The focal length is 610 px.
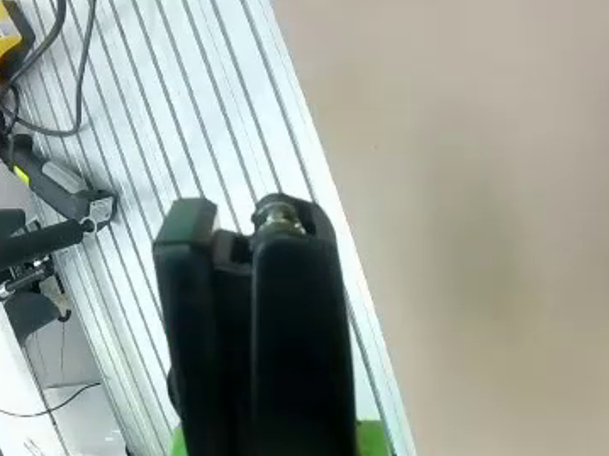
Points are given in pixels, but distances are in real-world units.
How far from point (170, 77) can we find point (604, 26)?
0.415 metres

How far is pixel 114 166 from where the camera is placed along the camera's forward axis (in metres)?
0.624

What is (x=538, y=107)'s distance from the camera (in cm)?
27.5

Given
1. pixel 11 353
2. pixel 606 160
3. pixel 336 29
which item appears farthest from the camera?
pixel 11 353

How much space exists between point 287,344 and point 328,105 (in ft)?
0.792

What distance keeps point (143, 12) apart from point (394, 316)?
40.7cm

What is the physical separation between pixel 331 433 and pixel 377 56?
0.239m

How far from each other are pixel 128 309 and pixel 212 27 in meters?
0.323

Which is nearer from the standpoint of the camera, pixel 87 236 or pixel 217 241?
pixel 217 241

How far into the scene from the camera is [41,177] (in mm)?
662

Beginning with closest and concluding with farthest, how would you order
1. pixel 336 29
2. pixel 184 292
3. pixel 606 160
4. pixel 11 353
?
pixel 184 292 → pixel 606 160 → pixel 336 29 → pixel 11 353

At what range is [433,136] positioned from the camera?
305 millimetres

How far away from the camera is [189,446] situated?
0.112 metres

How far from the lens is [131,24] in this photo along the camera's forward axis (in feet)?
1.888

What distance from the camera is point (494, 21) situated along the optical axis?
10.92 inches

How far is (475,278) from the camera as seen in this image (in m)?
0.306

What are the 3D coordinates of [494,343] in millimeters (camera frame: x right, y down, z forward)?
(100, 58, 306)

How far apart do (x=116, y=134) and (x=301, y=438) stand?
0.556 meters

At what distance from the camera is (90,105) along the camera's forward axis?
62.4 cm

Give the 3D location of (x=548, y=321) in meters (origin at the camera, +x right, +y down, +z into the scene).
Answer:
(0.124, 0.044, 0.289)

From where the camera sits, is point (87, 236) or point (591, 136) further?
point (87, 236)

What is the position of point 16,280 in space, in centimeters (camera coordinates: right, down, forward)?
(-33.9, 5.6, 66.2)
